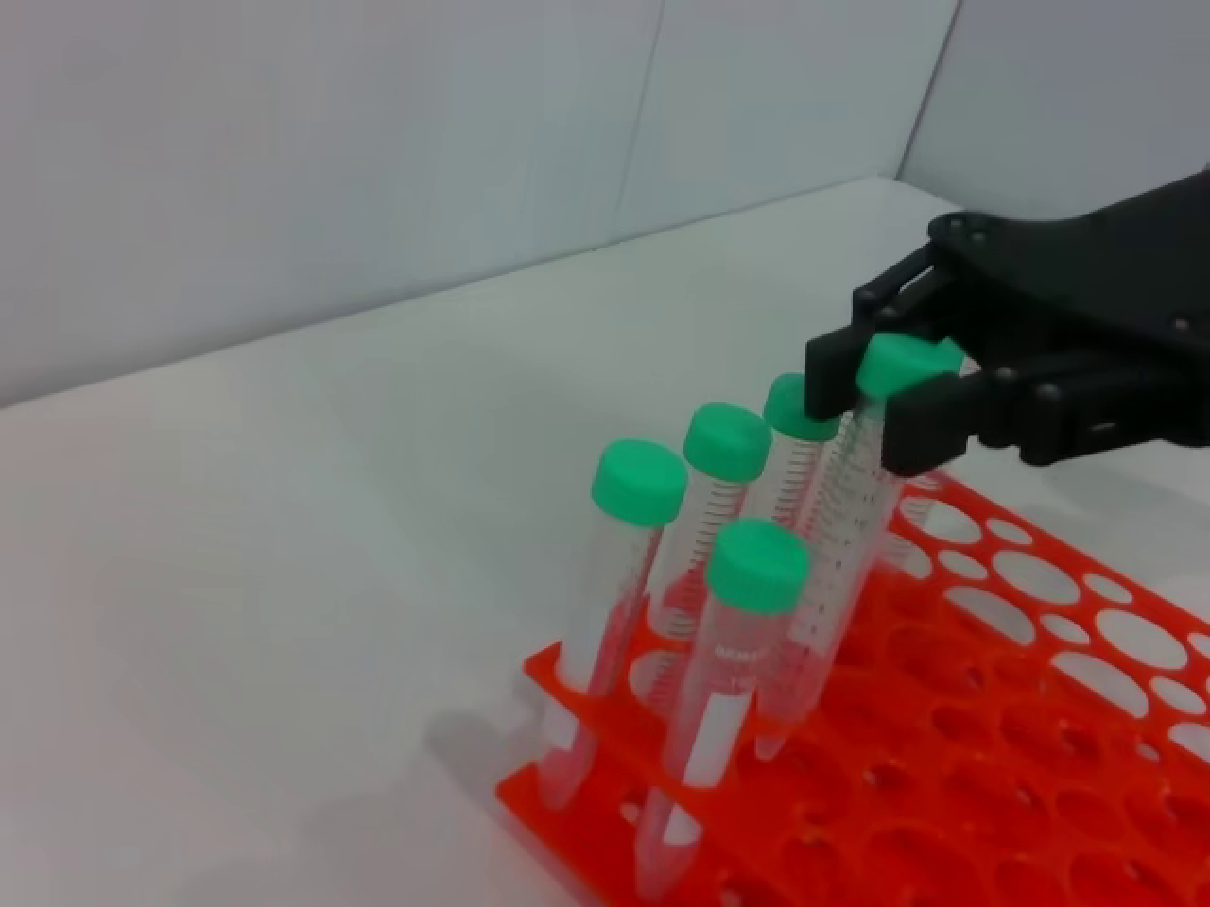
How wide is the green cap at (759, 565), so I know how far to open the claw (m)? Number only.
0.019
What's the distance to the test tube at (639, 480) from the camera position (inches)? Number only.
9.9
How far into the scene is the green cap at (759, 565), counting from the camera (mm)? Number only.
233
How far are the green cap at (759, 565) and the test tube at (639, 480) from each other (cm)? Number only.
3.4
